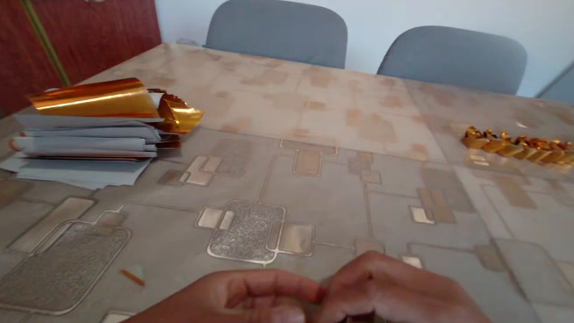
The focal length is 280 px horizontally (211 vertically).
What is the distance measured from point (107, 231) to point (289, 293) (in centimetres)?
18.8

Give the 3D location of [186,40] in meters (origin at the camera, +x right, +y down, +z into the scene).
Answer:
(-0.617, -0.971, 1.535)

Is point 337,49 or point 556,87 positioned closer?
point 337,49

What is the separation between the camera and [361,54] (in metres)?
1.391

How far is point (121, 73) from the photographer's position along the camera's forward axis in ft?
1.734

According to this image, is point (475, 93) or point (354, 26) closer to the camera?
point (475, 93)

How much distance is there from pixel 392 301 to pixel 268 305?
10.8cm

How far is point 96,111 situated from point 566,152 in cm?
72.1

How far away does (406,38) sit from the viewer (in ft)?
2.137

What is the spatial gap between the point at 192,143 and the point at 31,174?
17.1 centimetres

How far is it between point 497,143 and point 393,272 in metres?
0.420

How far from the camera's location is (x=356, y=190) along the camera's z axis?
36.9cm

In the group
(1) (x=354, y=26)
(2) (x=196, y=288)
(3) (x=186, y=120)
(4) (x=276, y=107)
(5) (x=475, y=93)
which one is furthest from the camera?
(1) (x=354, y=26)

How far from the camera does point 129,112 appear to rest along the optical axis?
0.343 metres

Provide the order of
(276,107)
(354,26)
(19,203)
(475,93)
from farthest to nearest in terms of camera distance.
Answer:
1. (354,26)
2. (475,93)
3. (276,107)
4. (19,203)

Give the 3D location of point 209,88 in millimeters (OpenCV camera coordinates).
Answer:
(-151, -192, 520)

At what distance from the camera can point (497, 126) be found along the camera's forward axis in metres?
0.547

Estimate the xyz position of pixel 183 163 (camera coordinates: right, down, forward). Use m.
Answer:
(-0.132, -0.002, 0.372)

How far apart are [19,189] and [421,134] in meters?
0.557

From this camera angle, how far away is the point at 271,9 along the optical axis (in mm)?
636

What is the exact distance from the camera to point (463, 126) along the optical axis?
52.5 centimetres

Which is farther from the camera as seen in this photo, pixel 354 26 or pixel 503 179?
pixel 354 26

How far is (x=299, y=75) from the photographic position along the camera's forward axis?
0.615 m
